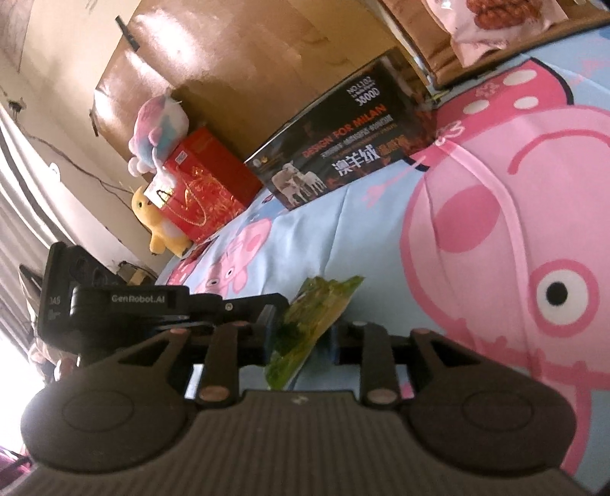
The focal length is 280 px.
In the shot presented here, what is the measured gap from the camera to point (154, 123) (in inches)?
18.51

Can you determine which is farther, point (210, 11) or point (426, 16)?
point (210, 11)

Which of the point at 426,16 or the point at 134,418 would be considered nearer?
the point at 134,418

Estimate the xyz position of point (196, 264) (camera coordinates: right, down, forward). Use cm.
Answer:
(-19.0, 3.7, 51.6)

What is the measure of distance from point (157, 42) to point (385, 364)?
2.227 feet

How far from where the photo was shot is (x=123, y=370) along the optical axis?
57mm

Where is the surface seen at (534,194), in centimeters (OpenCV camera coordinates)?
(11.7, -2.5, 10.3)

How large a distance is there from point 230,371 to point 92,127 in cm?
95.7

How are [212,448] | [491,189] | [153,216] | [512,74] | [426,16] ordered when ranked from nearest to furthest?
[212,448] < [491,189] < [512,74] < [426,16] < [153,216]

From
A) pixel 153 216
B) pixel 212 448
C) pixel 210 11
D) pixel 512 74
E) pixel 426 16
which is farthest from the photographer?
pixel 153 216

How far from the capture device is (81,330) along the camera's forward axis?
0.460 ft

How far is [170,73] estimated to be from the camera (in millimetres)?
492

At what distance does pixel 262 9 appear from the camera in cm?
35.7

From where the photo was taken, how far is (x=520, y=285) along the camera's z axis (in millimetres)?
87

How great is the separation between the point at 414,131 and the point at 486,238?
13.0cm

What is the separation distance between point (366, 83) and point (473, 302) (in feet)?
0.587

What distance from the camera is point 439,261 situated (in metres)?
0.128

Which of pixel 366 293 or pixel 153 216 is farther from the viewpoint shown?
pixel 153 216

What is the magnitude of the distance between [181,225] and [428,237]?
61.4 cm

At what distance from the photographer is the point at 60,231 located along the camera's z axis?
0.905 metres

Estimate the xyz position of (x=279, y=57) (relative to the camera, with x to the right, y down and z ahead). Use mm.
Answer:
(-31, -330, 424)

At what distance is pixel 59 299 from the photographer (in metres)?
0.145

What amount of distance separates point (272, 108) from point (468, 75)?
0.368 metres
